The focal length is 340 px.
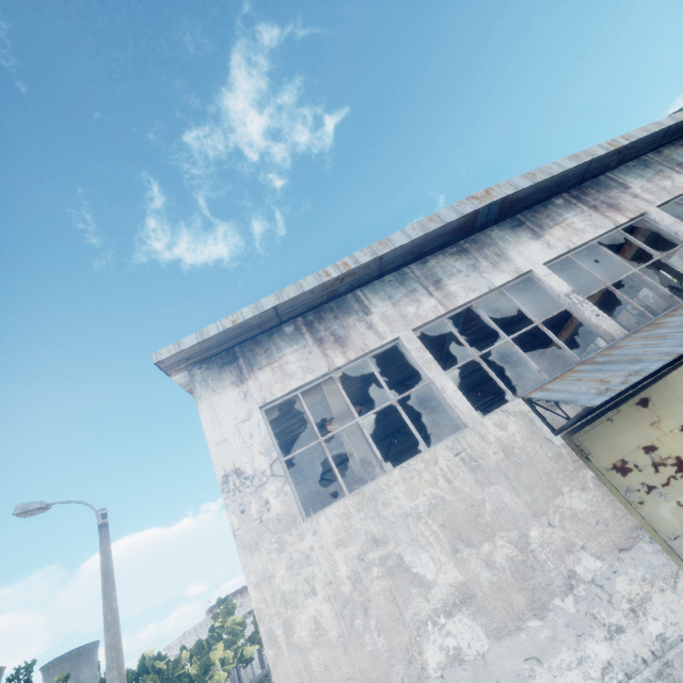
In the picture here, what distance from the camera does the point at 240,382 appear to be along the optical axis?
8203mm

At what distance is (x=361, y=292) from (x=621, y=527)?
23.3 feet

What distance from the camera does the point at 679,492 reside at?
5.46 metres

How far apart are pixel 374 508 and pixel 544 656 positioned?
3161mm

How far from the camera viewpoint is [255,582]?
5988 millimetres

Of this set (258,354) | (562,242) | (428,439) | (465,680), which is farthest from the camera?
(428,439)

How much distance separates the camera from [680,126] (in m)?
10.9

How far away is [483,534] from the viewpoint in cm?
599

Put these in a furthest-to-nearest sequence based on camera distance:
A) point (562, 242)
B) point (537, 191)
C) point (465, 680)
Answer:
point (537, 191)
point (562, 242)
point (465, 680)

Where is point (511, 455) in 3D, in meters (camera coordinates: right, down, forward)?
(3.31, 2.21, 6.64)

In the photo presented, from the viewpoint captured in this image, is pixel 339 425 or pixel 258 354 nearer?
pixel 258 354

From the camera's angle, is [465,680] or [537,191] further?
[537,191]

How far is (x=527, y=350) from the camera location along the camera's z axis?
22.2 m

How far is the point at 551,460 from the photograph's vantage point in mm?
6508

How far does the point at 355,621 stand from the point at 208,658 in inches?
1387

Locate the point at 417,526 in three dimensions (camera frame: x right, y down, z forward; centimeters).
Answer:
(138, 334, 617)

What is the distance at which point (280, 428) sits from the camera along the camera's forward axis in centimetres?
1362

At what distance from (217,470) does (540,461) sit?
253 inches

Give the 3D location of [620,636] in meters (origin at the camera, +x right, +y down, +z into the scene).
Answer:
(4.17, 4.41, 5.10)

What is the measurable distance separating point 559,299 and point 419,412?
1424cm

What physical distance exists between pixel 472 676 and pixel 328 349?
6.25 meters

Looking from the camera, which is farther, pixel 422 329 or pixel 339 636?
pixel 422 329

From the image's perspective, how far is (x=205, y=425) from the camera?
25.3ft
